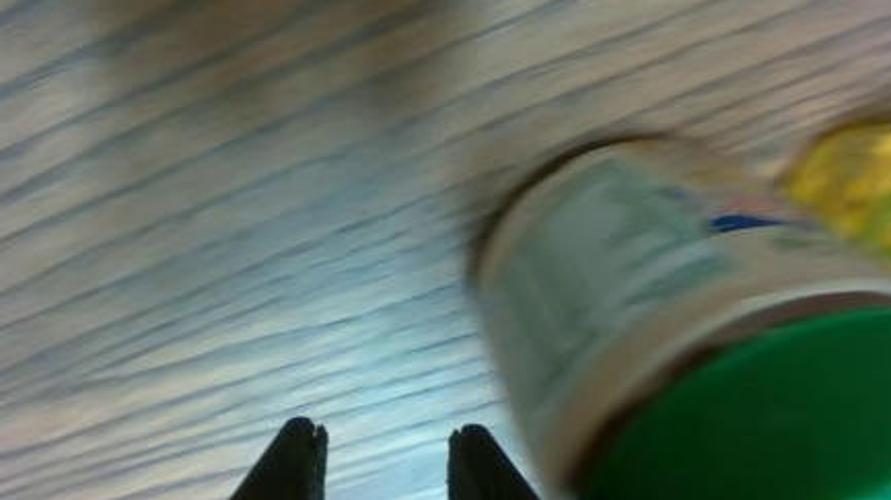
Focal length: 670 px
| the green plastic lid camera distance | 2.8in. |
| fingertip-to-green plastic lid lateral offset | Right 1.9in. |
